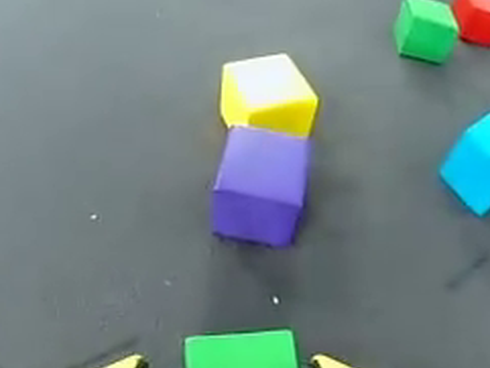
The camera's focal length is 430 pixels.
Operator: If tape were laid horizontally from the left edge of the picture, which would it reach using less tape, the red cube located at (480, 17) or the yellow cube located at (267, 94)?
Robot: The yellow cube.
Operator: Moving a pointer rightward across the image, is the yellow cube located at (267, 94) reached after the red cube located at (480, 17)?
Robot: No.
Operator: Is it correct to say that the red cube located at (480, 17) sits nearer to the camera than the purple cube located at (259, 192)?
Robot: No.
